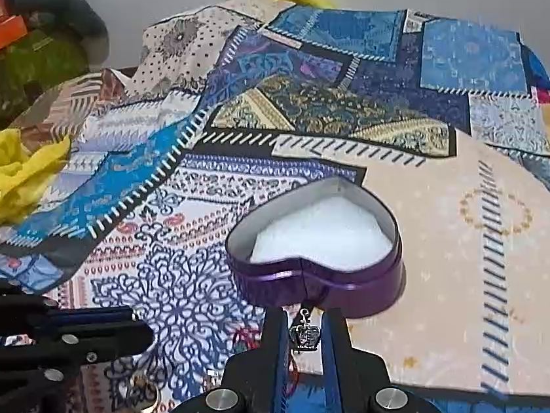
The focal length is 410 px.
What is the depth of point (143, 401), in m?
0.187
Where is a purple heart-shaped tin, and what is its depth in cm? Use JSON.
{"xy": [362, 292], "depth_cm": 20.0}
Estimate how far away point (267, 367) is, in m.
0.089
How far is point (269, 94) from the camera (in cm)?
40.9
